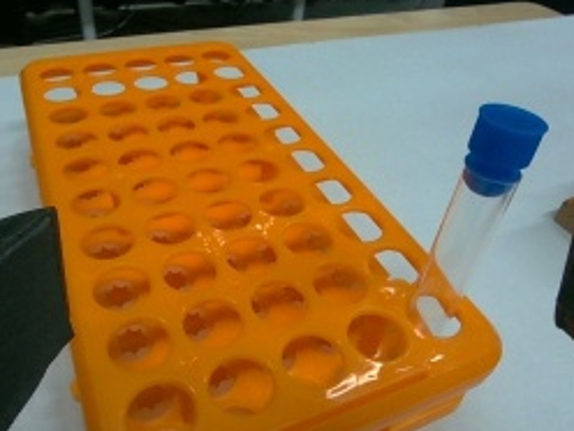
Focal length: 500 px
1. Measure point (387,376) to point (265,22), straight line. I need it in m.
~2.16 metres
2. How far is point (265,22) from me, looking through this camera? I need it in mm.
It's 2119 millimetres away.
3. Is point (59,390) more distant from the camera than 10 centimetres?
yes
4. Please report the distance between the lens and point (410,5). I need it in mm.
2445 millimetres.
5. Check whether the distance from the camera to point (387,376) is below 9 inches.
yes
